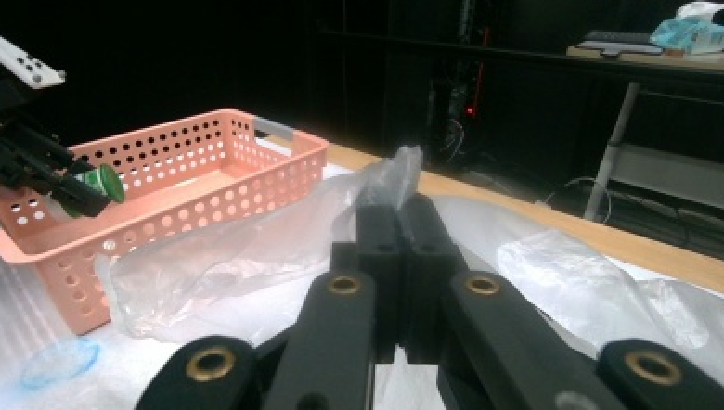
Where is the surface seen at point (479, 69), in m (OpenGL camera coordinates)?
(0.564, 0.649, -1.944)

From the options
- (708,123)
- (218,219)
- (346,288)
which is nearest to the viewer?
(346,288)

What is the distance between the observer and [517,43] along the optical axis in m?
1.842

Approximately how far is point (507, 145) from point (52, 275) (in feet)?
6.285

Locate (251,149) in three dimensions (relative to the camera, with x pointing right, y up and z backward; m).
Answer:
(-0.149, 0.075, -0.545)

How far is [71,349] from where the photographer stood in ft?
0.976

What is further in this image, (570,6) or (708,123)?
(570,6)

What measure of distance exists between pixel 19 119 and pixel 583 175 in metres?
1.737

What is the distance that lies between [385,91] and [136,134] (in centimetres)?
114.5

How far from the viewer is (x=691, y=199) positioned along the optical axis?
140.2 centimetres

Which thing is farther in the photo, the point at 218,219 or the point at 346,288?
the point at 218,219

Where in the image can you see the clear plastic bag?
[244, 253]

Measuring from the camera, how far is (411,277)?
0.081 metres

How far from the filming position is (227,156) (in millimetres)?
580

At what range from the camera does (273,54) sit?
143.5cm

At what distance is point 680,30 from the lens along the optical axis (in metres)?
1.041

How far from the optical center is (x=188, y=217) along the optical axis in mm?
343

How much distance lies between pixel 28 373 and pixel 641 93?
171.7 cm
